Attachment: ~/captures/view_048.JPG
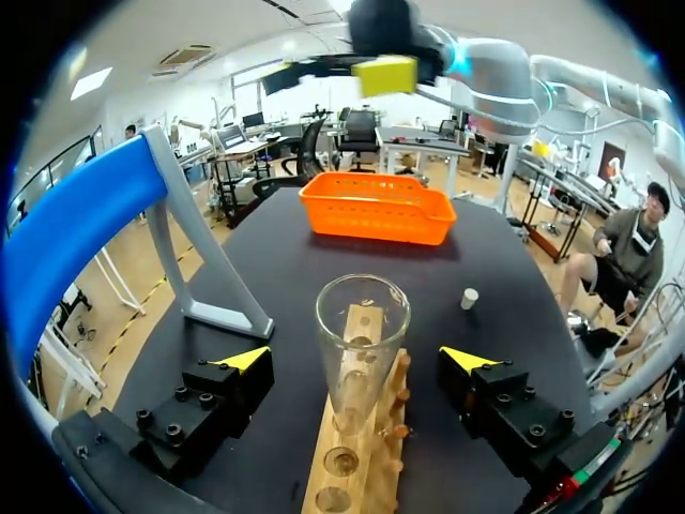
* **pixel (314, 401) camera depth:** 209 millimeters
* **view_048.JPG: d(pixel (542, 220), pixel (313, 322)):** 3475 millimeters
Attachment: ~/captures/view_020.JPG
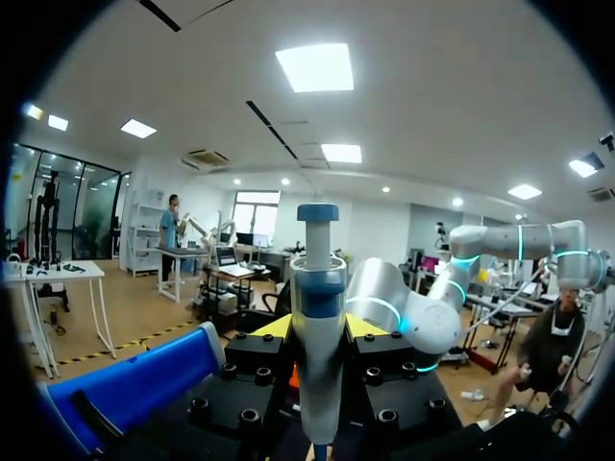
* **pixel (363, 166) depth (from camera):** 3521 millimeters
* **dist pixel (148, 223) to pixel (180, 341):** 4720 millimeters
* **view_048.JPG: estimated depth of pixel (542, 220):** 2347 millimeters
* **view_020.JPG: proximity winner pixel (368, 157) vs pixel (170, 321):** pixel (170, 321)
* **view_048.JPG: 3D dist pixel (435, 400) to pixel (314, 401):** 131 millimeters
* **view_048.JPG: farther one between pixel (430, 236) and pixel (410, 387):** pixel (430, 236)
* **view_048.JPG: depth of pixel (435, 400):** 207 millimeters
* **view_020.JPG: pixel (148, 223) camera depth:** 3298 millimeters
